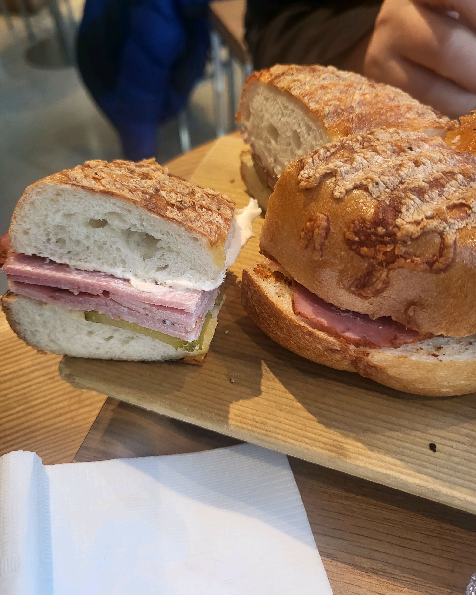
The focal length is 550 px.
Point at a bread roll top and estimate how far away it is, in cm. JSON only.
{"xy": [128, 225], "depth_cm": 21.9}
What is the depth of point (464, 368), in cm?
21.9
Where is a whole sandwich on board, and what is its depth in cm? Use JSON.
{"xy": [316, 116], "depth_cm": 27.0}
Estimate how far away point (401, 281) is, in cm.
20.8
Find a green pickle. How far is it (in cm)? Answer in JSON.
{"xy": [151, 332], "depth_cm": 23.6}
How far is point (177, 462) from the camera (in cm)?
23.3
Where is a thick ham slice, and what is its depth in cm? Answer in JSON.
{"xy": [110, 295], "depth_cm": 23.0}
